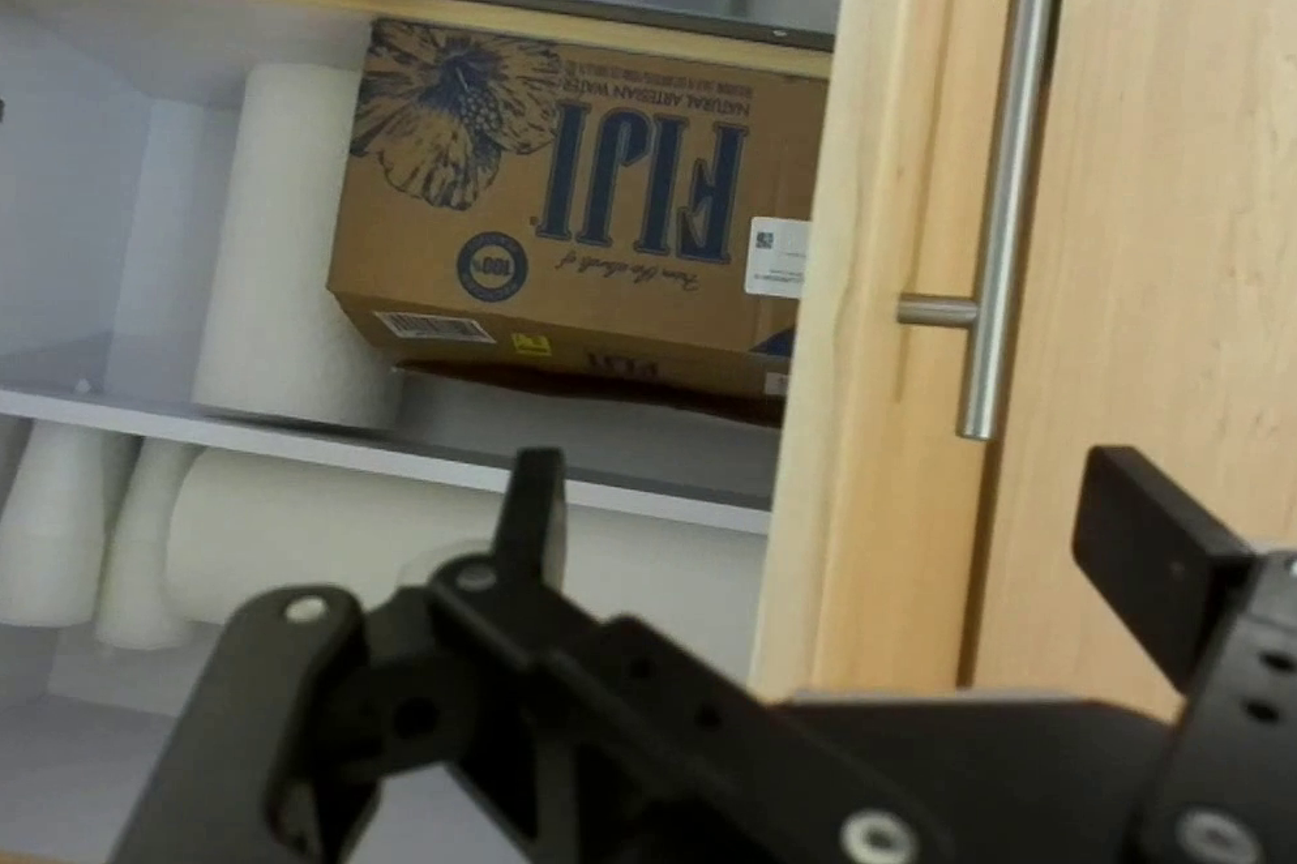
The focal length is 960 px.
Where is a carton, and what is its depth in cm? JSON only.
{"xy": [569, 261], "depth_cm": 62.3}
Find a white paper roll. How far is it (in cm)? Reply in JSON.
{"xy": [291, 366], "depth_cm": 74.0}
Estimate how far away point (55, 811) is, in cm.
67.9
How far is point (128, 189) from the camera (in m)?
0.886
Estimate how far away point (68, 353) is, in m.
0.830
